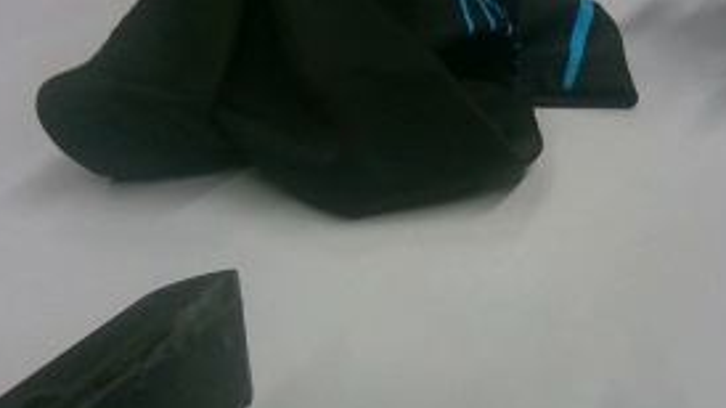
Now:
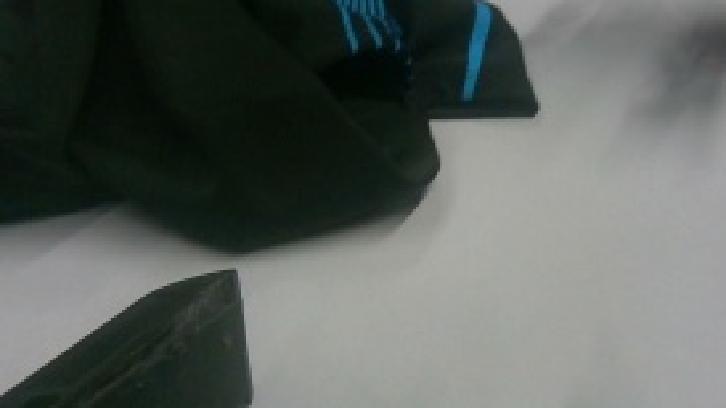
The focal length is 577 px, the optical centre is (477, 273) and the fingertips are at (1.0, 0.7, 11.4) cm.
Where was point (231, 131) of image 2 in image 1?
[355, 101]
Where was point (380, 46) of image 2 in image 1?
[494, 27]
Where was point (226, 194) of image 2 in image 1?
[345, 162]
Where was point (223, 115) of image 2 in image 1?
[350, 86]
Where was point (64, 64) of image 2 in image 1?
[213, 36]
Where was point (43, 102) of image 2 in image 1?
[194, 68]
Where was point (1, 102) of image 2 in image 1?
[159, 67]
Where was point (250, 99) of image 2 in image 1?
[374, 72]
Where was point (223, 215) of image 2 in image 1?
[341, 182]
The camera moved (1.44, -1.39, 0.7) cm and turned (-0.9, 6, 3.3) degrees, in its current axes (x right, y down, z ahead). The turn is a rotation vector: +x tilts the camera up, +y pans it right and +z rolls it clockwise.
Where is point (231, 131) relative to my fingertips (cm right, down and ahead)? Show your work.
Same point in image 1: (355, 101)
Lens distortion: small
Without the rotation = (355, 101) rotated by (0.9, -6, -3.3) degrees = (279, 95)
Disparity in x = 279 - 231 = 48 px
Pixels from centre = 279 - 477 = -198 px
Depth = (focal length * move right - pixels from centre * move ahead) / disparity = (577 * 1.44 - (-198) * 0.7) / 48 = (830.88 - (-138.6)) / 48 = 969.48 / 48 = 20.2 cm
Right of the camera = (x - centre x) * depth / focal length = (231 - 477) * 20.2 / 577 = -8.6 cm
Down from the camera = (y - centre y) * depth / focal length = (131 - 273) * 20.2 / 577 = -5.0 cm
From the fingertips = (right, down, depth) - fingertips = (-8.6, -5.0, 20.2) - (1.0, 0.7, 11.4) = (-9.6, -5.7, 8.8) cm
Between the fingers? no
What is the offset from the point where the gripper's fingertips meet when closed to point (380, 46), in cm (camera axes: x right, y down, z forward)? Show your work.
Same point in image 1: (494, 27)
Lens distortion: small
Without the rotation = (494, 27) rotated by (0.9, -6, -3.3) degrees = (419, 16)
Disparity in x = 419 - 380 = 39 px
Pixels from centre = 419 - 477 = -58 px
Depth = (focal length * move right - pixels from centre * move ahead) / disparity = (577 * 1.44 - (-58) * 0.7) / 39 = (830.88 - (-40.6)) / 39 = 871.48 / 39 = 22.3 cm
Right of the camera = (x - centre x) * depth / focal length = (380 - 477) * 22.3 / 577 = -3.7 cm
Down from the camera = (y - centre y) * depth / focal length = (46 - 273) * 22.3 / 577 = -8.8 cm
From the fingertips = (right, down, depth) - fingertips = (-3.7, -8.8, 22.3) - (1.0, 0.7, 11.4) = (-4.7, -9.5, 10.9) cm
Between the fingers? no
